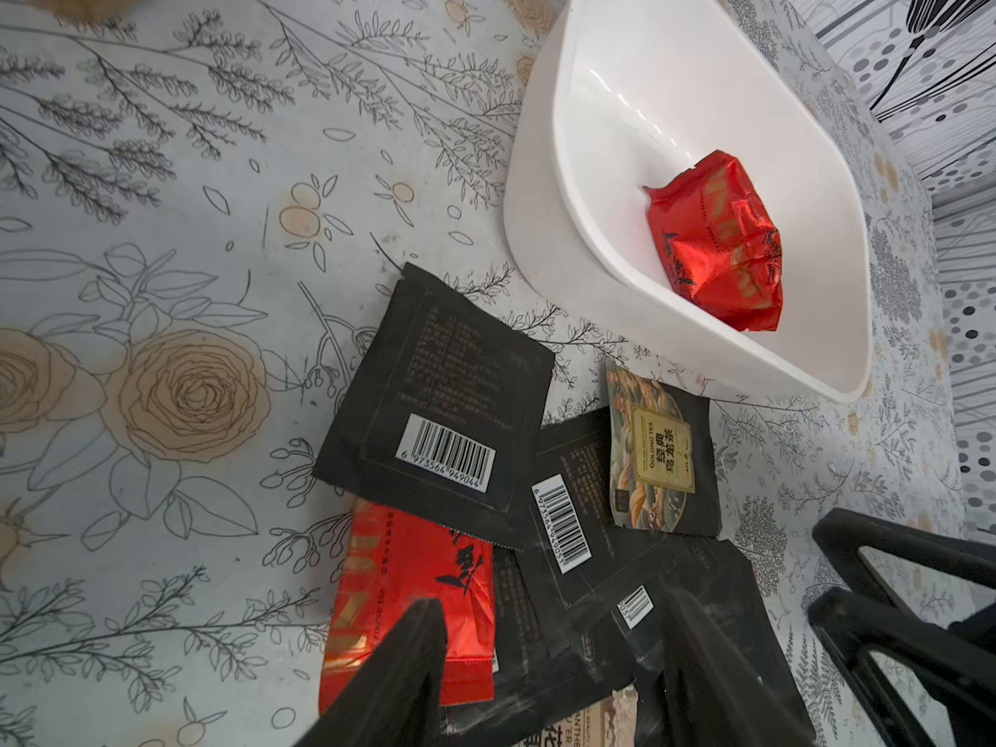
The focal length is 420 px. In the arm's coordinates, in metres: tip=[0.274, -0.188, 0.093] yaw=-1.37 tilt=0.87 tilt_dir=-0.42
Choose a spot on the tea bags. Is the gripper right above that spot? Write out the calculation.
Tea bags: pixel (445, 418)
Going straight down, the gripper lands at: (445, 564)
Offset right in the image: about -0.001 m
Offset up in the image: about 0.047 m
Image right, in the arm's axes = (cos(yaw), sin(yaw)) = (cos(-1.37), sin(-1.37)) = (0.199, -0.980)
Image up, in the arm's axes = (-sin(yaw), cos(yaw)) = (0.980, 0.199)
Move = offset right * image right + offset up * image up = -0.001 * (0.199, -0.980) + 0.047 * (0.980, 0.199) = (0.046, 0.010) m
New position = tip + move = (0.274, -0.188) + (0.046, 0.010) = (0.320, -0.178) m
Distance to move = sqrt(0.046^2 + 0.010^2) = 0.047 m
Lined up (within 0.02 m)? 0.047 >= 0.02, so no
